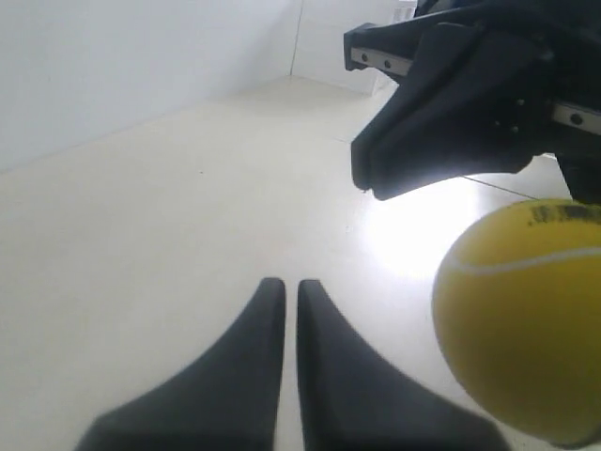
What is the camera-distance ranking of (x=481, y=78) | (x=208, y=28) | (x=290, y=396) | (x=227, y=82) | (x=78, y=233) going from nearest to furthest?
(x=481, y=78) → (x=290, y=396) → (x=78, y=233) → (x=208, y=28) → (x=227, y=82)

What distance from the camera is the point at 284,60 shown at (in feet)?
3.792

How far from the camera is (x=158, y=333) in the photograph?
37.0cm

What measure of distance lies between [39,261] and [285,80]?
864 mm

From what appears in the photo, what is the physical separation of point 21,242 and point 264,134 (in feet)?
1.455

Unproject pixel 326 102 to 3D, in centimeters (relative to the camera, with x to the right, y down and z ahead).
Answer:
(6.3, -23.1, 105.1)

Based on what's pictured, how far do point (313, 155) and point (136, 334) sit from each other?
457 millimetres

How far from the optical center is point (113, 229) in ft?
1.589

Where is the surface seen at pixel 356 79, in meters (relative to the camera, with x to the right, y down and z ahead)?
(0.147, -0.320, 1.182)

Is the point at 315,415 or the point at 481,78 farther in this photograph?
the point at 481,78

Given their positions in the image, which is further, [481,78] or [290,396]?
[290,396]

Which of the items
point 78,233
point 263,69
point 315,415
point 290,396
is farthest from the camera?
point 263,69

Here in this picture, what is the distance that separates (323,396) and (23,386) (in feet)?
1.066

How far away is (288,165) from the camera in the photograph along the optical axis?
0.702 m

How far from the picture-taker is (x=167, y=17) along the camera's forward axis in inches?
27.64

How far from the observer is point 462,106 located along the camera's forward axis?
0.526 feet

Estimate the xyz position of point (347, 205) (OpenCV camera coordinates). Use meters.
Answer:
(0.066, 0.001, 0.617)

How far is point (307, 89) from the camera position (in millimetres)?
1127

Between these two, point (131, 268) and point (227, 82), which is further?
point (227, 82)

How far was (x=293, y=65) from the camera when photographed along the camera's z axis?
3.991 feet

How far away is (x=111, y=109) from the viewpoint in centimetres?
66.8

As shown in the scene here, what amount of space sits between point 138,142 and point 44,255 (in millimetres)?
294

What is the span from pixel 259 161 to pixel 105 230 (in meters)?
0.276
